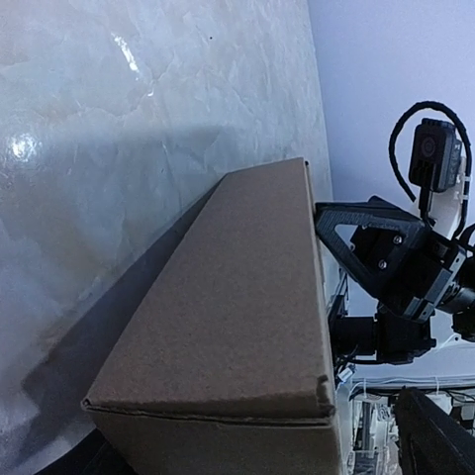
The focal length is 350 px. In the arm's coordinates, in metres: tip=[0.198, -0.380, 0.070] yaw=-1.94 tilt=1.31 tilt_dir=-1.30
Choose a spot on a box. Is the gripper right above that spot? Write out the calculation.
Box: at (213, 383)
Where the gripper would land: (113, 385)
Offset right in the picture ≈ -0.036 m (as if seen from straight overhead; perspective puts the point's pixel right of the landing spot)
Offset up in the picture ≈ 0.017 m
Picture right, in the arm's axes = (cos(yaw), sin(yaw)) = (cos(-1.94), sin(-1.94)) = (-0.361, -0.933)
Picture up, in the arm's axes = (-sin(yaw), cos(yaw)) = (0.933, -0.361)
Move = offset right × picture right + offset up × picture up = -0.036 × (-0.361, -0.933) + 0.017 × (0.933, -0.361) = (0.029, 0.027) m
Goal = tip + move = (0.198, -0.380) + (0.029, 0.027) = (0.227, -0.353) m
Distance to move = √(0.029² + 0.027²) = 0.040 m
Lined up (within 0.02 m)? 0.040 ≥ 0.02, so no
